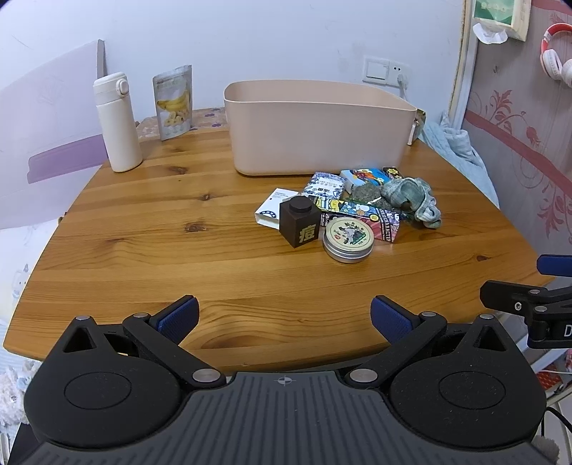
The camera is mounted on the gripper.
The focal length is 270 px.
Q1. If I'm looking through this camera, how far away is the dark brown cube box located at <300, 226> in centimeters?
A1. 26.9 cm

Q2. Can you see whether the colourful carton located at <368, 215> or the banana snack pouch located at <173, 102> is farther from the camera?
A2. the banana snack pouch

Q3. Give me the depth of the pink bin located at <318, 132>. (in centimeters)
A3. 34.1 cm

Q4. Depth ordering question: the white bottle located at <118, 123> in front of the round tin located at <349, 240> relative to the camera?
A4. no

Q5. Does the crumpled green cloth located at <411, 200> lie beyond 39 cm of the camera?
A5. no

